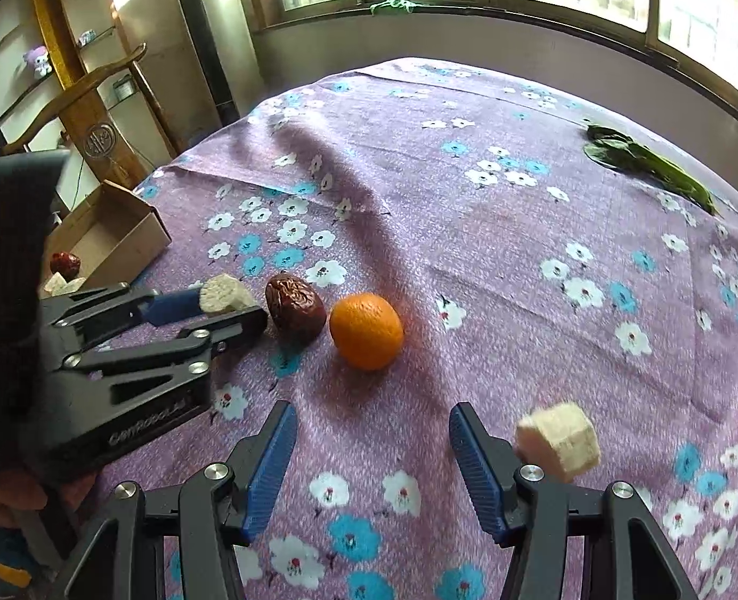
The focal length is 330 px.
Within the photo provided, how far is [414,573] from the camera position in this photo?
0.326 feet

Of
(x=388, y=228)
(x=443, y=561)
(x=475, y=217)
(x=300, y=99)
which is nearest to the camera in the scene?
(x=443, y=561)

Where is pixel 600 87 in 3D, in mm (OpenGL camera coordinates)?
(732, 700, -683)

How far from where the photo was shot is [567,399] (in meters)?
0.135

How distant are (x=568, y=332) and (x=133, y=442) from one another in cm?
20.7

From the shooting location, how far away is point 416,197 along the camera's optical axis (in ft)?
0.790

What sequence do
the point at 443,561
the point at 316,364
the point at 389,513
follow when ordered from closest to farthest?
the point at 443,561
the point at 389,513
the point at 316,364

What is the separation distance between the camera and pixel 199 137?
1.776 metres

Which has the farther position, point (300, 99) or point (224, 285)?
point (300, 99)

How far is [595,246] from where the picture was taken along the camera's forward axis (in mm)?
191

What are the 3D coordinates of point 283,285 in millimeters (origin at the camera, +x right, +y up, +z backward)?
(-47, 8, -174)

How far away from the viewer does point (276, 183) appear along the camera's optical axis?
0.930ft

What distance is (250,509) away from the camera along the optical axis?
0.063 m

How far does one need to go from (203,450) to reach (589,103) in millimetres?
636

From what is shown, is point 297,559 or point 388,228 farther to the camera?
point 388,228

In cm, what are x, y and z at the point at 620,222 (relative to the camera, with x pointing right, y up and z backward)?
(20.4, 6.7, -20.3)

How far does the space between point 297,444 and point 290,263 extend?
121 mm

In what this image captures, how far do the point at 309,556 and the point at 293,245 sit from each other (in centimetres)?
19.3

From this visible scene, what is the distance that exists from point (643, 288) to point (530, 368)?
11.6 cm

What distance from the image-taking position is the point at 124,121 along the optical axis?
4.382ft

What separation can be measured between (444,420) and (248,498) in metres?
0.091

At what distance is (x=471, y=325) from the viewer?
0.168 meters
